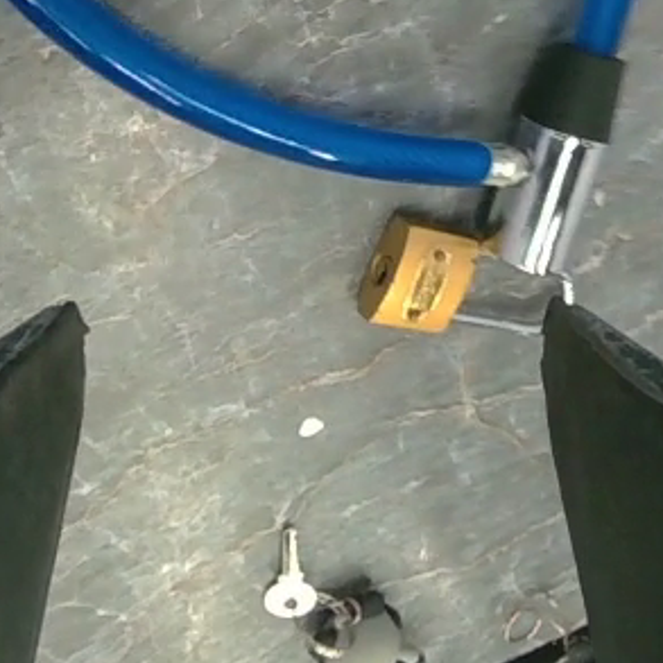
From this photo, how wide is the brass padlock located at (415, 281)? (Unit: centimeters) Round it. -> 3 cm wide.
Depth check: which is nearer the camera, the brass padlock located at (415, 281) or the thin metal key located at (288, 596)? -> Going with the brass padlock.
